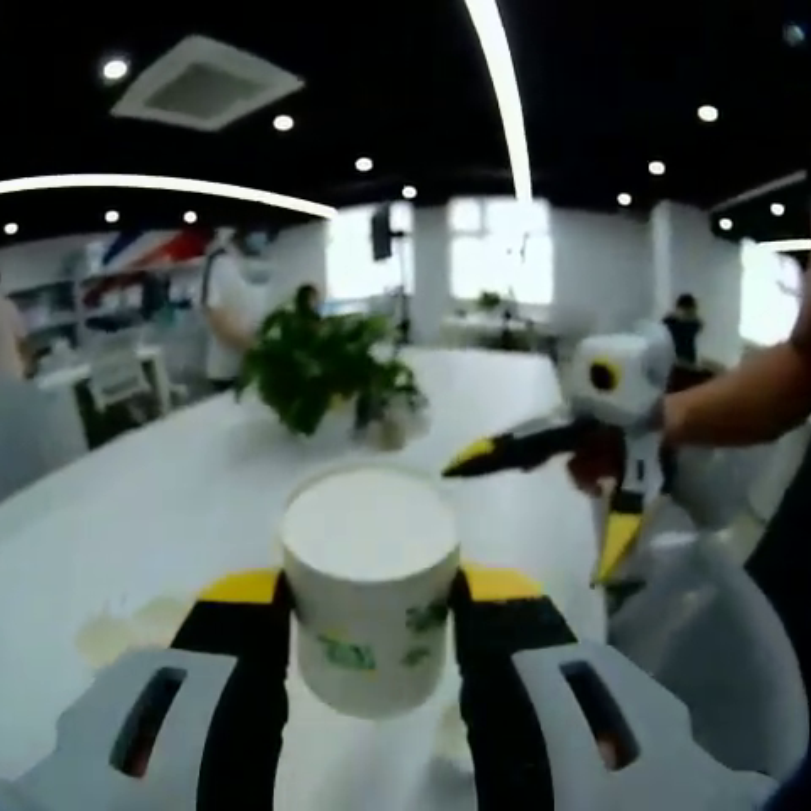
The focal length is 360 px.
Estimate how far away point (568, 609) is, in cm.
34.0
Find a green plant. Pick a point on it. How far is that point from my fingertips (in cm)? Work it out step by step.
Where the fingertips would meet: at (353, 554), depth ≈ 12.4 cm
Green plant: at (311, 364), depth ≈ 67.0 cm
Ahead = object depth - fingertip depth = 67.0 - 12.4 = 54.6 cm
Right of the fingertips ≈ -8.9 cm
Down from the fingertips ≈ -14.7 cm
Straight-line distance = √(ahead² + right² + down²) = √(54.6² + (-8.9)² + (-14.7)²) = 57.2 cm
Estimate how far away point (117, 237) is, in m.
3.95
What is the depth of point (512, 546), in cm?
46.8
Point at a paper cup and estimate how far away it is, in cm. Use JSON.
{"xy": [367, 531], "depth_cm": 8.8}
